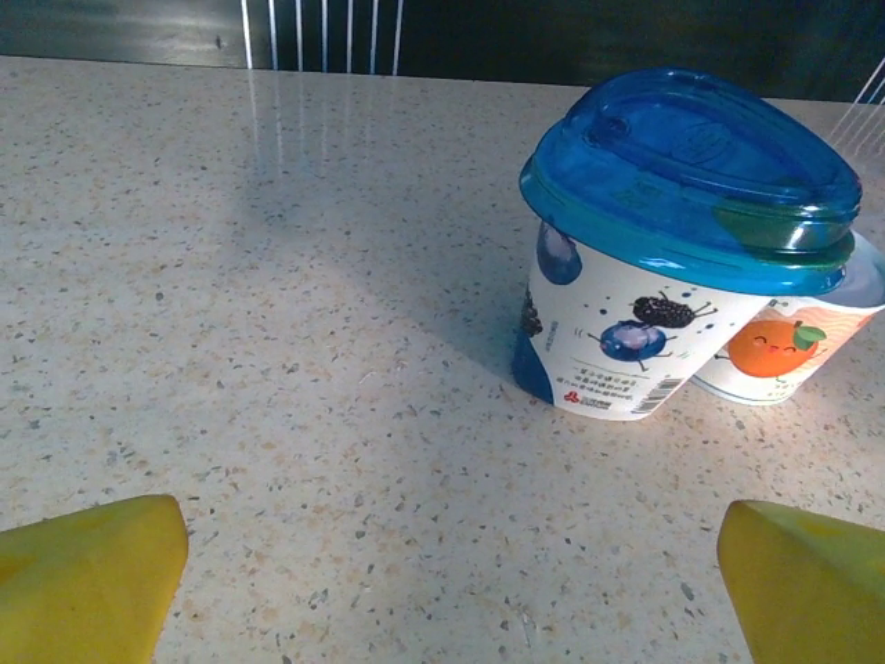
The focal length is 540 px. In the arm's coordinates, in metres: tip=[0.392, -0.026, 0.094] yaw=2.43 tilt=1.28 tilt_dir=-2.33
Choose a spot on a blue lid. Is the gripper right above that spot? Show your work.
Blue lid: pixel (671, 172)
Going straight down, the gripper lands at: (402, 662)
Error right in the image: about 0.058 m
Error up in the image: about 0.098 m
Image right, in the arm's axes = (cos(yaw), sin(yaw)) = (cos(2.43), sin(2.43)) = (-0.757, 0.653)
Image up, in the arm's axes = (-sin(yaw), cos(yaw)) = (-0.653, -0.757)
Move = error right * image right + error up * image up = 0.058 * (-0.757, 0.653) + 0.098 * (-0.653, -0.757) = (-0.108, -0.036) m
Target = tip + move = (0.392, -0.026) + (-0.108, -0.036) = (0.284, -0.062) m
Length of the move = sqrt((-0.108)^2 + (-0.036)^2) = 0.114 m
Lined up (within 0.02 m)? 0.114 >= 0.02, so no
